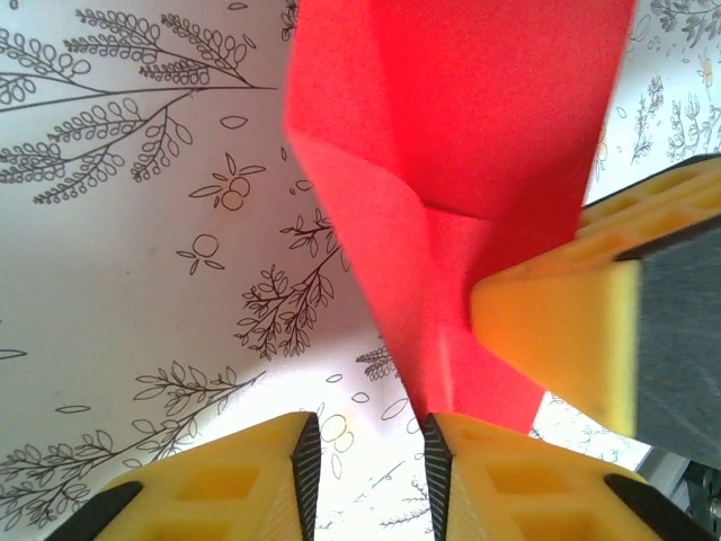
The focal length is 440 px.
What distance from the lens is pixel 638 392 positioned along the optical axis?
0.077 meters

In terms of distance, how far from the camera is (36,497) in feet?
0.290

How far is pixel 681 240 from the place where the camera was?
7.0 cm

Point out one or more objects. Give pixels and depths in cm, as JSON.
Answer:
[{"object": "worktop", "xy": [136, 283], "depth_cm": 9.6}]

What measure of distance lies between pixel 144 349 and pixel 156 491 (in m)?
0.045

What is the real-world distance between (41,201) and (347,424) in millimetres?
96

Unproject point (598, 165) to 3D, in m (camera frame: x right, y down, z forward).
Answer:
(0.110, -0.050, 0.205)

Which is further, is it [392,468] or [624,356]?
[392,468]

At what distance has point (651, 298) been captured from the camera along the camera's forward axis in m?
0.072

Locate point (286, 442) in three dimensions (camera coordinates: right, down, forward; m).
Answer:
(-0.013, 0.030, 0.075)

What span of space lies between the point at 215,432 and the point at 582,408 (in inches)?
3.32

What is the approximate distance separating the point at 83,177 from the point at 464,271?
0.289ft

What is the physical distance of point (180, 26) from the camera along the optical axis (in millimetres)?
98

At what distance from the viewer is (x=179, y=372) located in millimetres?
103

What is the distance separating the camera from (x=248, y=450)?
0.073m

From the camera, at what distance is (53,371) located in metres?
0.089

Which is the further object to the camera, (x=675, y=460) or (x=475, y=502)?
(x=675, y=460)
